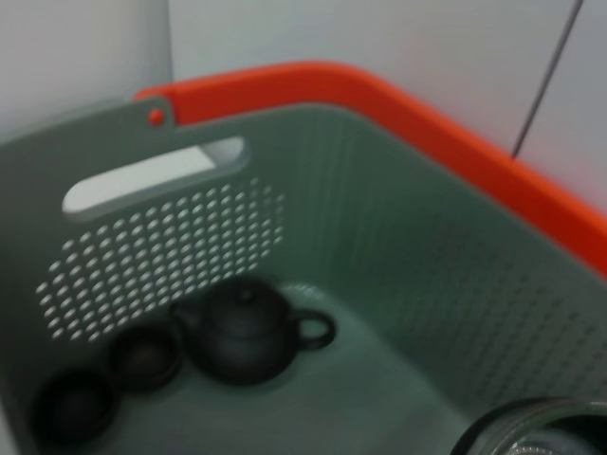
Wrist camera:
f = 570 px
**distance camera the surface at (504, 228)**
approximately 29.2 cm

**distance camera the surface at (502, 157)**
approximately 28.4 cm

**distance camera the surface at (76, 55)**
approximately 57.9 cm

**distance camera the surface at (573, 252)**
approximately 26.9 cm

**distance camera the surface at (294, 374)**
approximately 38.7 cm

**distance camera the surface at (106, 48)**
approximately 59.2 cm

